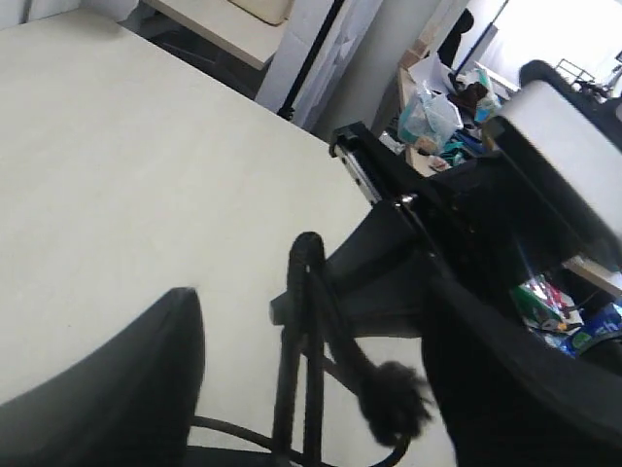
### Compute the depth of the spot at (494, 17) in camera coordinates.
It's 148.6 in away.

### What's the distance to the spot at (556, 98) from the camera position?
Estimated at 6.9 in.

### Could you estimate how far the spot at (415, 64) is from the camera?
The camera is 83.9 in from the spot at (415, 64).

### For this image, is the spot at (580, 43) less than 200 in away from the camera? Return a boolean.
True

